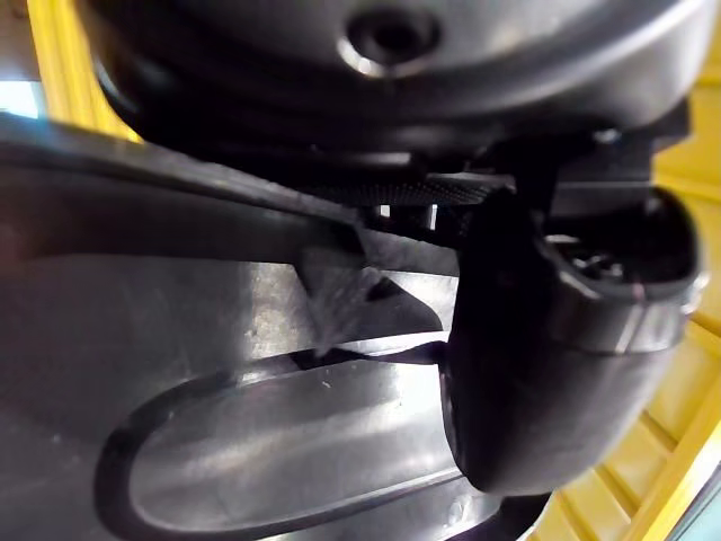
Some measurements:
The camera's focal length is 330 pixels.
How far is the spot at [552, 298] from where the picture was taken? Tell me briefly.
That's 0.050m.
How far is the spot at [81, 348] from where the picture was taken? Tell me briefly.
That's 0.062m.
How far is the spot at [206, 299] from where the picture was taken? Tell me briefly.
That's 0.069m.
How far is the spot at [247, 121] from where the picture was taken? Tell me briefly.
That's 0.051m.
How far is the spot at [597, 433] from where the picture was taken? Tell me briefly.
That's 0.060m.
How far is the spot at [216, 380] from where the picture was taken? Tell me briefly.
That's 0.077m.
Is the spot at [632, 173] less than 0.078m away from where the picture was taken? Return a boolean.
True
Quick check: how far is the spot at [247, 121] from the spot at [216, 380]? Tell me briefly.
0.056m or so.
